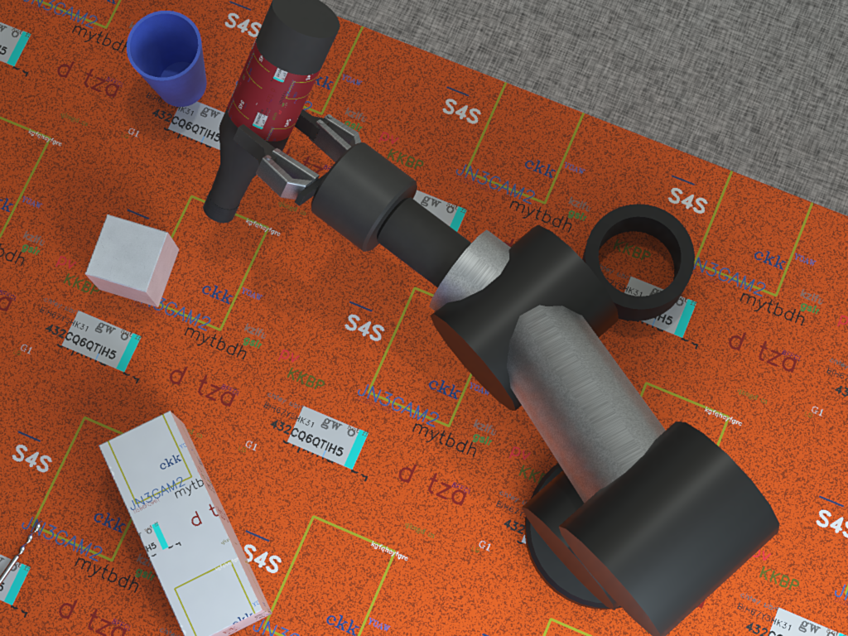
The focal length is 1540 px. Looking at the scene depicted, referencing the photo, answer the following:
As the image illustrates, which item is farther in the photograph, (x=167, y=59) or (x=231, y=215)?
(x=167, y=59)

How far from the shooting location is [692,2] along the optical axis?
2246 millimetres

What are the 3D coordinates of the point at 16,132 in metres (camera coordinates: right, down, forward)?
(-0.400, -0.182, 1.513)

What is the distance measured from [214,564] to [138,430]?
13.8 cm

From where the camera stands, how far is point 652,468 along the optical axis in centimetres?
110.4

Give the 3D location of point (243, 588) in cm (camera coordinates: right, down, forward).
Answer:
(-15.6, 23.4, 133.3)

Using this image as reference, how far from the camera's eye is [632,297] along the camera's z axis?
141.0cm

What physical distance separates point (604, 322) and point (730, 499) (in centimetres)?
25.2

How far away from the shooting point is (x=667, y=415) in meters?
1.433

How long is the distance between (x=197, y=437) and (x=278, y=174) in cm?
28.7

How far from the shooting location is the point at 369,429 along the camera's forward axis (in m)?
1.436

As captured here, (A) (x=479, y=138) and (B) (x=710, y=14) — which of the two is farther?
(B) (x=710, y=14)

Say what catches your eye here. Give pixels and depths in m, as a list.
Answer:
- cube [132, 260]: 1.417 m

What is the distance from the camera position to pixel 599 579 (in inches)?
45.37

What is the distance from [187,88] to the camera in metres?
1.463

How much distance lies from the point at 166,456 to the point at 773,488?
1.809 feet

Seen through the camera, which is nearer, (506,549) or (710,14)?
(506,549)

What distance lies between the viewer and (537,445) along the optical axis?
1.429 m
